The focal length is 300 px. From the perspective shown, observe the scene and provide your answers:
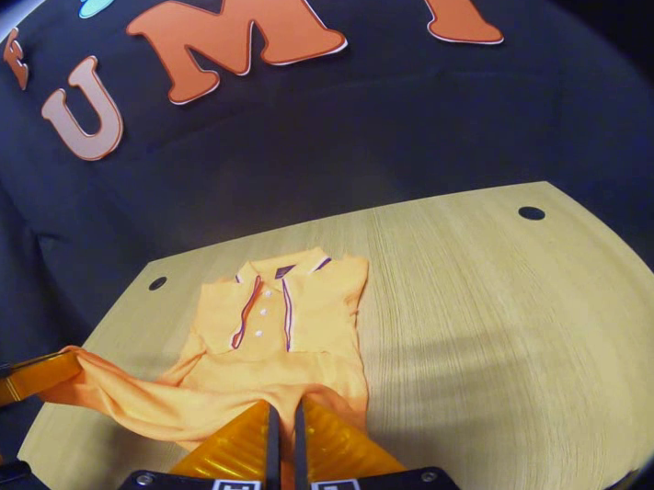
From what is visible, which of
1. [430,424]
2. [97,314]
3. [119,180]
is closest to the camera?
[430,424]

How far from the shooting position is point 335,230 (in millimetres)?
602

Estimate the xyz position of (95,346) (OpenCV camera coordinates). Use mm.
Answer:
(-475, 227, 435)

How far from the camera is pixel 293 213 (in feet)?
2.146

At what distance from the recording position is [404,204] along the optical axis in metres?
0.624

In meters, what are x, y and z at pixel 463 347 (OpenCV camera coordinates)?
(0.154, 0.120, 0.280)

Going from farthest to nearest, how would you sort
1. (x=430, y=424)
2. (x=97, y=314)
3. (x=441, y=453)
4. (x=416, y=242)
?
1. (x=97, y=314)
2. (x=416, y=242)
3. (x=430, y=424)
4. (x=441, y=453)

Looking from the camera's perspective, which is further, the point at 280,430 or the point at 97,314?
the point at 97,314

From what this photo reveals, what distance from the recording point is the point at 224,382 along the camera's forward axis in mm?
302

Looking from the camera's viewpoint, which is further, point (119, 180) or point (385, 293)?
point (119, 180)

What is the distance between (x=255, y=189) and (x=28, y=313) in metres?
0.846

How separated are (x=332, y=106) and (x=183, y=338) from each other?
522 millimetres

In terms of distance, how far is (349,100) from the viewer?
47.3cm

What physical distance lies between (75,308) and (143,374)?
71.3 cm

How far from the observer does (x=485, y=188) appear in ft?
1.954

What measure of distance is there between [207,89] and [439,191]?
52.2 centimetres

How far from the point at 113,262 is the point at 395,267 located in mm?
785

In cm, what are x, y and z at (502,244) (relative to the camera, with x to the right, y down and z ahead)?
(28.7, -1.1, 41.8)

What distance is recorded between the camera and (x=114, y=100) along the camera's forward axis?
43.5 centimetres

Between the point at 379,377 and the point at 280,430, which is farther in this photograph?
the point at 379,377

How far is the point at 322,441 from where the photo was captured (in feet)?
0.298

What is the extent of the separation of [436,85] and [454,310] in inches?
16.98

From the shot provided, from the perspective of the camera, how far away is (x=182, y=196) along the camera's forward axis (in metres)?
0.617
